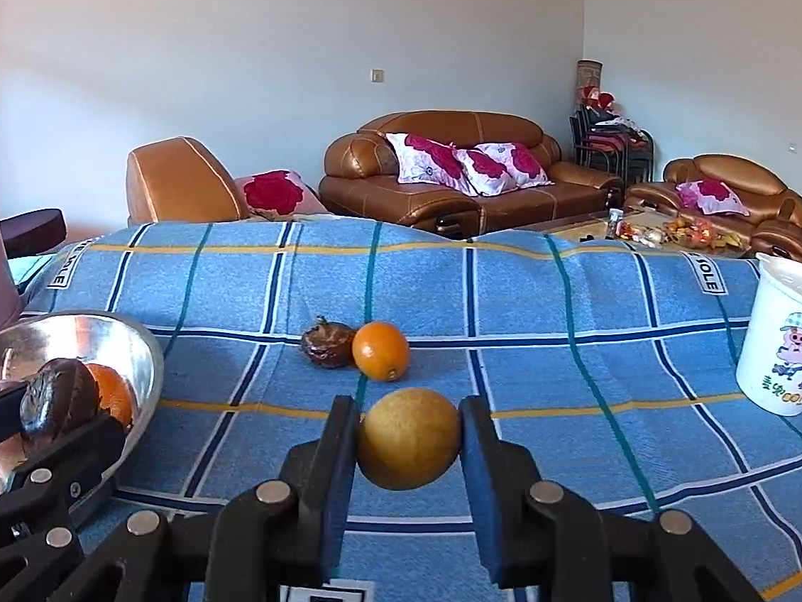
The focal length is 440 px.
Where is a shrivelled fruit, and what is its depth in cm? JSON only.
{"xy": [326, 344], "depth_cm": 29.0}
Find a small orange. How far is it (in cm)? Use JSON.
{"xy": [382, 353], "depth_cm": 27.6}
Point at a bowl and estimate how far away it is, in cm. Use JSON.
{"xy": [113, 341], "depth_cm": 26.7}
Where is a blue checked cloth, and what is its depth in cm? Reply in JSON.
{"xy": [602, 357], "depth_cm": 30.9}
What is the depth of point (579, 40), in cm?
373.5
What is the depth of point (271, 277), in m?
0.344
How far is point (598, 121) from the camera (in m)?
3.481
